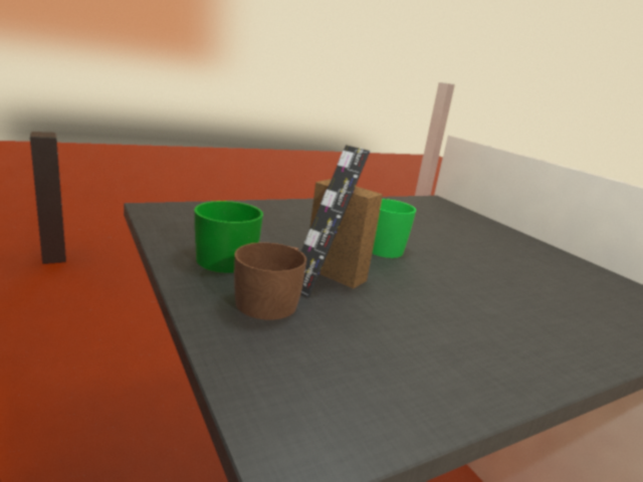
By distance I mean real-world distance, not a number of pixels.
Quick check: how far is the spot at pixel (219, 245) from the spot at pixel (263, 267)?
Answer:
8cm
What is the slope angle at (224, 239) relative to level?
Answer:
87°
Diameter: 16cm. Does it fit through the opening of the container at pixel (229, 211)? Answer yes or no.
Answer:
no
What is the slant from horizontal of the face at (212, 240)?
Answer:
87°
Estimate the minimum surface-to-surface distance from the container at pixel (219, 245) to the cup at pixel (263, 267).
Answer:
5cm
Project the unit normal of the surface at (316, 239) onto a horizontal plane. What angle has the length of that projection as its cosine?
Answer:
28°
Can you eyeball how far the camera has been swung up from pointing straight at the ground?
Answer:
69°
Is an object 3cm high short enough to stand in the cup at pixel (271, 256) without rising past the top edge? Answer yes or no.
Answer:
yes
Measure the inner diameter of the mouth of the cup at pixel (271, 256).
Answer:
9cm
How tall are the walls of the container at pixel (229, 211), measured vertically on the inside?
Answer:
8cm
